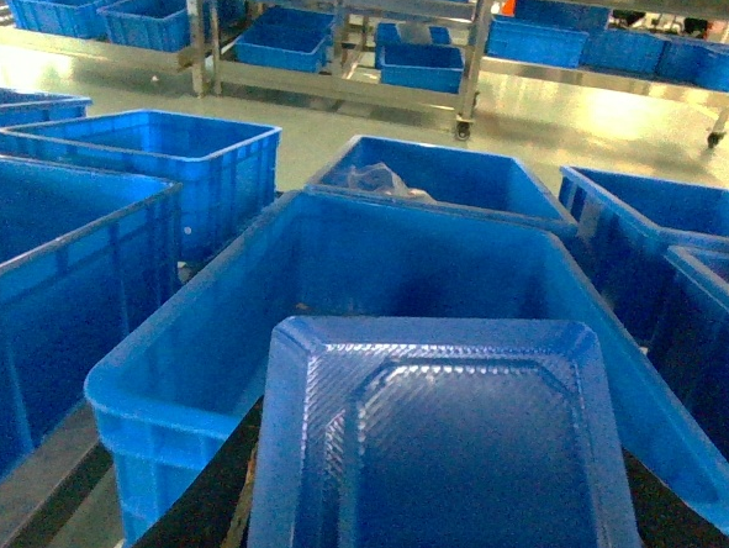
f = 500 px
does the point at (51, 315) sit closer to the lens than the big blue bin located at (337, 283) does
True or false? True.
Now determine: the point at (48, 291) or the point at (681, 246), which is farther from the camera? The point at (681, 246).
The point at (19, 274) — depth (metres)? 0.357 meters.
